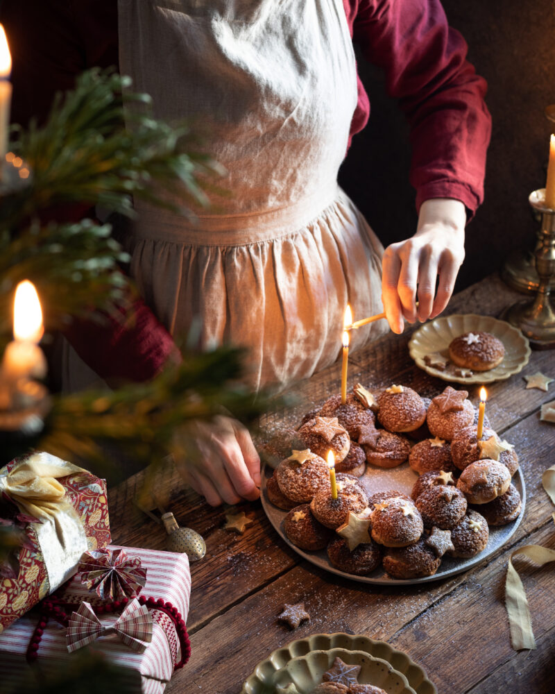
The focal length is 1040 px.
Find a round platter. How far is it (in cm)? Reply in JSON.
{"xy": [401, 485], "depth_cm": 126.3}
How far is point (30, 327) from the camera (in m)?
0.634
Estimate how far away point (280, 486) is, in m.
1.226
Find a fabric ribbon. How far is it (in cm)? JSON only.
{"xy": [122, 627], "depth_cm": 103.1}
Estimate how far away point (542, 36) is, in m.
1.678
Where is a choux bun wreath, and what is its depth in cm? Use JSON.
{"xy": [393, 509], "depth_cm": 115.3}
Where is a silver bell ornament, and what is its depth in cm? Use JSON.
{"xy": [183, 538], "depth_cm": 118.9}
